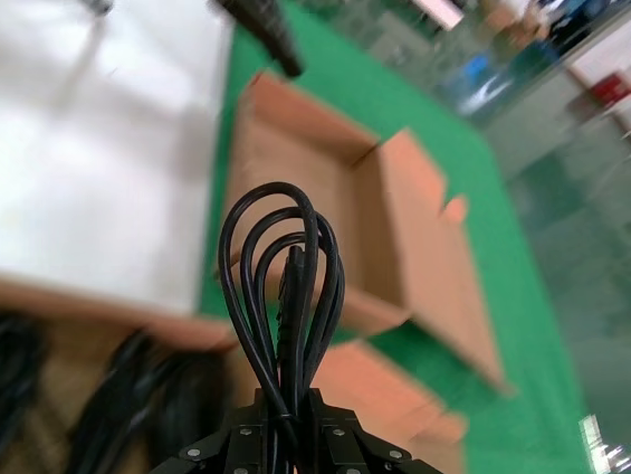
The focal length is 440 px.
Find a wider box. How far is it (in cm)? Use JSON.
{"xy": [409, 265], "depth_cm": 45.1}
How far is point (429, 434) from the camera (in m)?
0.397
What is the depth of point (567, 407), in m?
0.565
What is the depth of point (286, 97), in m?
0.496
